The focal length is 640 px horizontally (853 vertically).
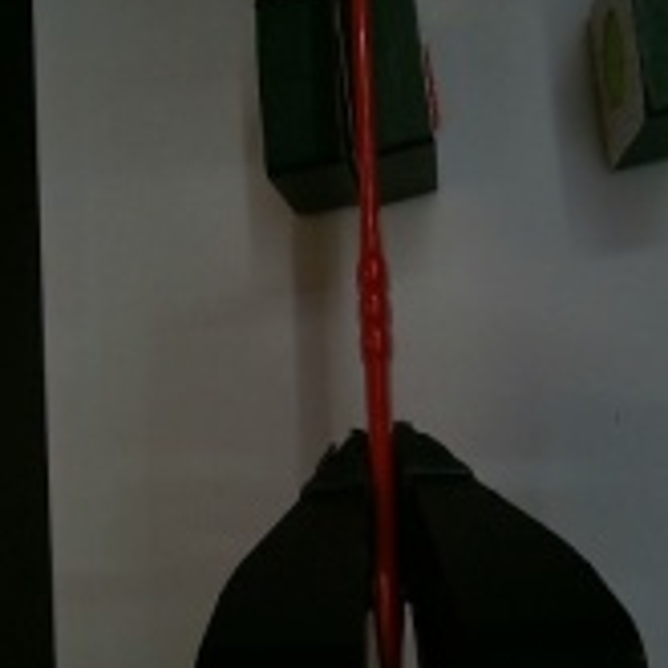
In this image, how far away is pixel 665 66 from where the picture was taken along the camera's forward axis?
0.149 meters

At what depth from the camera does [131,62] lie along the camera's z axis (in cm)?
21.5

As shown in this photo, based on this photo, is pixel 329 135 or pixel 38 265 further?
pixel 38 265

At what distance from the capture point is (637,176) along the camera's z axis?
184mm

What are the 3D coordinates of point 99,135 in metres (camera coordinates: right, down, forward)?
(-0.078, -0.049, 0.216)

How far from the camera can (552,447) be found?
0.183 meters

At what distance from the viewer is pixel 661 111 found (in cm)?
15.0

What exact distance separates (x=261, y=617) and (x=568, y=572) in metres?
0.041

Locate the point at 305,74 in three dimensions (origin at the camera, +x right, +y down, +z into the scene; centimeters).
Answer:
(-0.7, -5.0, 17.0)

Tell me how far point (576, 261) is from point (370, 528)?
0.366 ft

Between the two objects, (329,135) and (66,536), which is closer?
(329,135)

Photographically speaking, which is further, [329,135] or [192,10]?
[192,10]

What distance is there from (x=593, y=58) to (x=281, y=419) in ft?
0.402

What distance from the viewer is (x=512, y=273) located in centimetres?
18.8

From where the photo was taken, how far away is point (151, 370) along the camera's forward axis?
208 mm

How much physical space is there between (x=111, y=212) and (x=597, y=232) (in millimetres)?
153

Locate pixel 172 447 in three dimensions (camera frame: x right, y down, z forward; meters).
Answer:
(-0.052, 0.028, 0.205)

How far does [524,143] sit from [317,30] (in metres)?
0.066

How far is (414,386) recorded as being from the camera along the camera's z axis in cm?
19.1

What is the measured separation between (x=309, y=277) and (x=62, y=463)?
3.77 inches

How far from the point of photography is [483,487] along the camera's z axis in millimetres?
106
